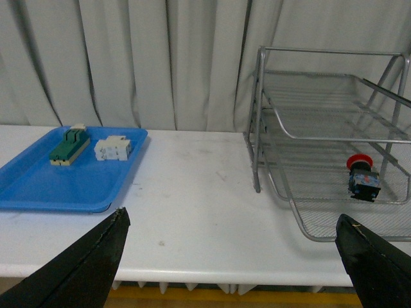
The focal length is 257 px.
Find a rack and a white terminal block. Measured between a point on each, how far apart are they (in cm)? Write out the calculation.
Rack: at (308, 136), depth ≈ 41.1 cm
White terminal block: at (113, 149), depth ≈ 62.0 cm
Difference across the image ≈ 38.9 cm
Depth difference = 62.0 − 41.1 = 20.9 cm
Straight-line distance = √(difference across the image² + depth difference²) = √(38.9² + 20.9²) = 44.2 cm
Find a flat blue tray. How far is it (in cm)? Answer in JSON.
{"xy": [38, 186], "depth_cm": 54.1}
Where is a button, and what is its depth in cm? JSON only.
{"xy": [363, 176], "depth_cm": 38.4}
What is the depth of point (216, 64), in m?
0.642
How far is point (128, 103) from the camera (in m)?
0.721
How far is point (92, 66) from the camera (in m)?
0.666
